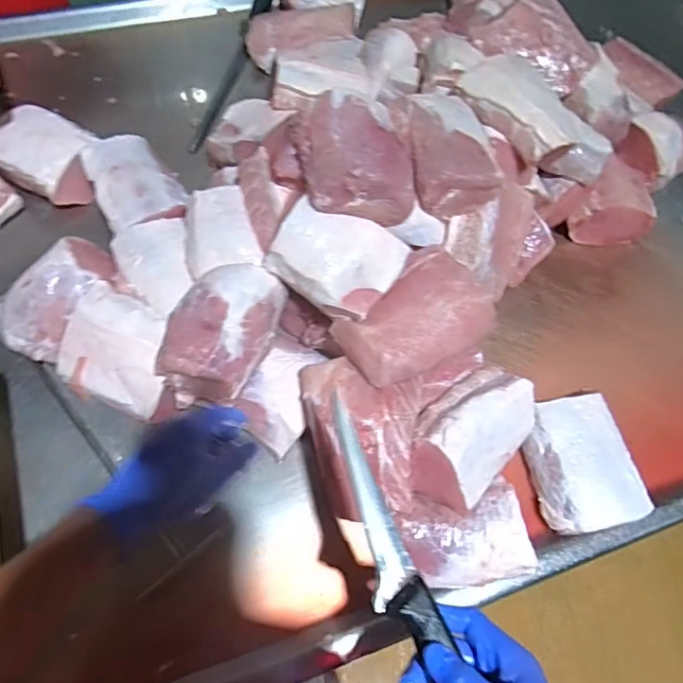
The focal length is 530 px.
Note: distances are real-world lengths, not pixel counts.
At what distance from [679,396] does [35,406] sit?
885 mm

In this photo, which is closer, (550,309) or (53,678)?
(53,678)

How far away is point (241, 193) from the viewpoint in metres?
0.691

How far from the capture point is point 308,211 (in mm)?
619

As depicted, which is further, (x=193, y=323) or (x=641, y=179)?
(x=641, y=179)

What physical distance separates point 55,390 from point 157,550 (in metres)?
0.237

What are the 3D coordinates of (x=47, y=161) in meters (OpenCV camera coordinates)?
(-0.414, -0.254, 0.753)

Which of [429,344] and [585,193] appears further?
[585,193]

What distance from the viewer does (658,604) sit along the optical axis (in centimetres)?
134.2

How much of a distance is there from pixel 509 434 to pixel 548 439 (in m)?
0.059

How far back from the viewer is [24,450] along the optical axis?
63.0cm

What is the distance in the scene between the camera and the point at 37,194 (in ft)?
2.549

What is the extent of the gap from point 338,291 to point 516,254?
0.267m

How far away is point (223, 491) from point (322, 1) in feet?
2.811

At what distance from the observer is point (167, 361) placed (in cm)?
57.9

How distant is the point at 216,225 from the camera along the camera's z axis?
68.3 centimetres

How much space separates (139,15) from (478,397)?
3.099 ft

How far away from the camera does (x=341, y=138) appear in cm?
60.4

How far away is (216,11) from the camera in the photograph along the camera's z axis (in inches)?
39.69

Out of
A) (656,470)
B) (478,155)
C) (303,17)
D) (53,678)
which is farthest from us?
(303,17)

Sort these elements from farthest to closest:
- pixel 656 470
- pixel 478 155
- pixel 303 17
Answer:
pixel 303 17
pixel 656 470
pixel 478 155

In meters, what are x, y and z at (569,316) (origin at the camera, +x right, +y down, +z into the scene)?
(0.339, -0.037, 0.797)

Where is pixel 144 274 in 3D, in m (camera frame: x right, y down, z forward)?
(-0.256, -0.087, 0.695)
